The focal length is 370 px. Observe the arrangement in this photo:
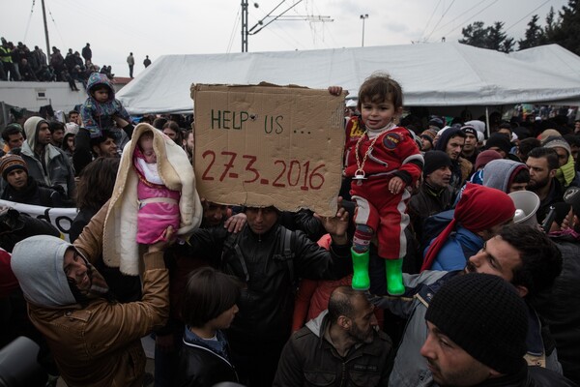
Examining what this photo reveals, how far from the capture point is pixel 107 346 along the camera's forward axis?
1710 mm

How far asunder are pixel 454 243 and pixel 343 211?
670 millimetres

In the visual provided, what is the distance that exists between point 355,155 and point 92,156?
343cm

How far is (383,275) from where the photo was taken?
2061 mm

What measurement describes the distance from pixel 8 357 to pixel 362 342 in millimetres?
1582

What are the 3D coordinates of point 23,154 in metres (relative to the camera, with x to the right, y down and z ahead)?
(-3.72, -0.55, 5.10)

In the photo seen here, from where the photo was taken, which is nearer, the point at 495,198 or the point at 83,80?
the point at 495,198

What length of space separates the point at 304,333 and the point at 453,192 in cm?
246

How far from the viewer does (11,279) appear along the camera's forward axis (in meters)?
2.08

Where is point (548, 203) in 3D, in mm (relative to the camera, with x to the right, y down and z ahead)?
(2615, 103, 3697)

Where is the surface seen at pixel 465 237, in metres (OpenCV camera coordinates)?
(0.98, 0.24, 2.03)

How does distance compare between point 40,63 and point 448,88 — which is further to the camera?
point 40,63

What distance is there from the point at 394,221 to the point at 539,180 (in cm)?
263

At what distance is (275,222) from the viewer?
2.30m

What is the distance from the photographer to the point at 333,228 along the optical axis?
6.49 ft

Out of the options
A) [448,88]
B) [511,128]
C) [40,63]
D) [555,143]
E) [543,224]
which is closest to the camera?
[543,224]

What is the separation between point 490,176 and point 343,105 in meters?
2.00

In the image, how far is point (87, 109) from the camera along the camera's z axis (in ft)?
12.5

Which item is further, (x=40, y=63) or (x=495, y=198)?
(x=40, y=63)

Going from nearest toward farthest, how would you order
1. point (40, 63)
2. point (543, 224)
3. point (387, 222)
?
point (387, 222) → point (543, 224) → point (40, 63)

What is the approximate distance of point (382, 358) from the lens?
2008 millimetres

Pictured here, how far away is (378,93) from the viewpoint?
2.03 metres

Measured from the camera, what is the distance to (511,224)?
5.71 feet
